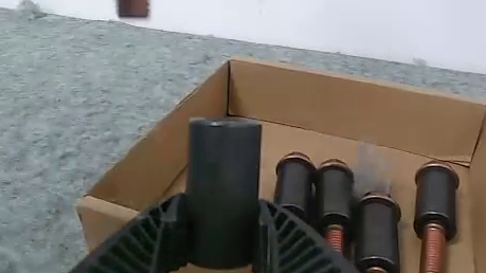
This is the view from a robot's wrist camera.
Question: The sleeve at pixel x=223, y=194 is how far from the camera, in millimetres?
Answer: The sleeve at pixel x=223, y=194 sits about 116 mm away.

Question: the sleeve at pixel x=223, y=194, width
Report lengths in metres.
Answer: Approximately 0.018 m.

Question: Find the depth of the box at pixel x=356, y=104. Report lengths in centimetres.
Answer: 28.0 cm from the camera.

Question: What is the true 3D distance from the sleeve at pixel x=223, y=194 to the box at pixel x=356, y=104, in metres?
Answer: Best guess: 0.180 m.

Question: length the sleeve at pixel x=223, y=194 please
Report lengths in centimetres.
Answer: I'd put the sleeve at pixel x=223, y=194 at 3.7 cm.

